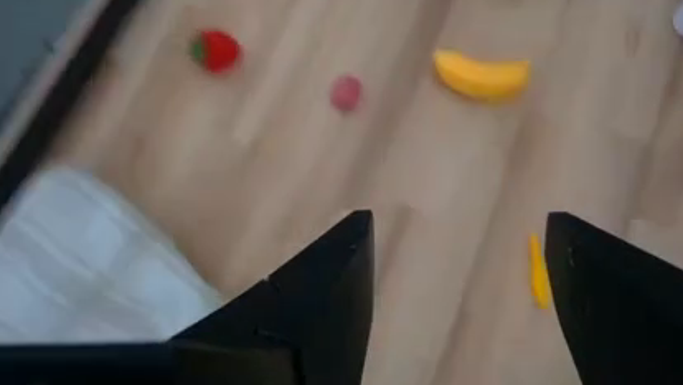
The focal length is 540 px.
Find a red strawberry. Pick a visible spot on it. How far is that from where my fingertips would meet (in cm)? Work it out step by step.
Where the fingertips would meet: at (462, 242), depth ≈ 11.0 cm
Red strawberry: at (216, 47), depth ≈ 47.4 cm
Ahead = object depth − fingertip depth = 47.4 − 11.0 = 36.4 cm
Right of the fingertips ≈ -18.5 cm
Down from the fingertips ≈ -11.0 cm
Straight-line distance = √(ahead² + right² + down²) = √(36.4² + (-18.5)² + (-11.0)²) = 42.3 cm
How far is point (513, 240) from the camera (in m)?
0.507
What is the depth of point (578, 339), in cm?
9.1
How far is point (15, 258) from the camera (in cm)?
38.3
